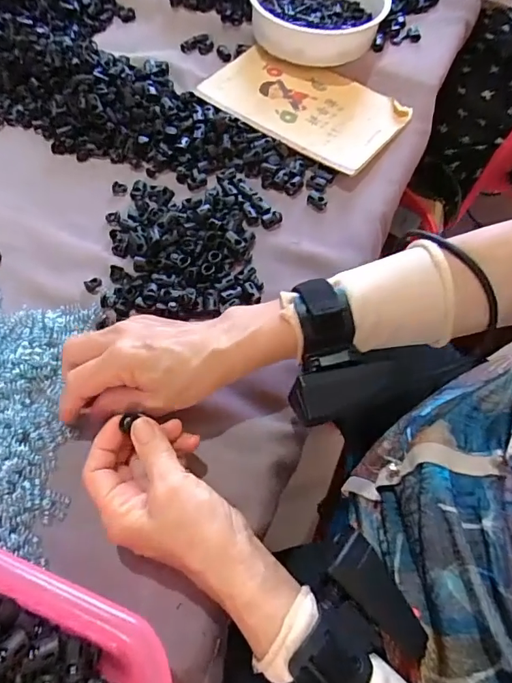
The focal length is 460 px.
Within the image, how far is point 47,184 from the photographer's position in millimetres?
449

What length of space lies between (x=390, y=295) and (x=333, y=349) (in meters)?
0.052

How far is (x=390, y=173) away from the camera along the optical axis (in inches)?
19.45

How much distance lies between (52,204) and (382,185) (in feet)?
1.094

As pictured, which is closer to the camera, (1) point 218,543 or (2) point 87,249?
(1) point 218,543

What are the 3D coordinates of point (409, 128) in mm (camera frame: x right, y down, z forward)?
(168, -239, 522)

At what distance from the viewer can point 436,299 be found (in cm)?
31.8

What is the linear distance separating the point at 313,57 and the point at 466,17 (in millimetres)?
263

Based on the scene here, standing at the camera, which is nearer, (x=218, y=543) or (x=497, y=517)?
(x=218, y=543)

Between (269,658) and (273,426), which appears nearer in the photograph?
(269,658)

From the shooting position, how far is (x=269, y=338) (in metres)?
0.312

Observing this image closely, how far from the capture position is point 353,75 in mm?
552

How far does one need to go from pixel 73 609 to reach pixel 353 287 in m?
0.249

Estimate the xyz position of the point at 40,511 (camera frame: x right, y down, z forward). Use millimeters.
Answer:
(-146, 113, 304)

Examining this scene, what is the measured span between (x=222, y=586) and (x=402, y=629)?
0.349ft

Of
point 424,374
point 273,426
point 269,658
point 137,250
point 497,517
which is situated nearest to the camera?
point 269,658

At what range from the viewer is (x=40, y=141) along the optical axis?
0.469 metres

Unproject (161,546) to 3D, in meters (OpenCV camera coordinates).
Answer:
(-0.055, 0.114, 0.258)

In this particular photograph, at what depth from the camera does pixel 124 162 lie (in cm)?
46.2

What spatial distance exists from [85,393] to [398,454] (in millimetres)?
235

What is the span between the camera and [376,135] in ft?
1.665

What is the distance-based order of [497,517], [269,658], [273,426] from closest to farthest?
[269,658], [497,517], [273,426]

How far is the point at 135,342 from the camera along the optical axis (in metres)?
0.297
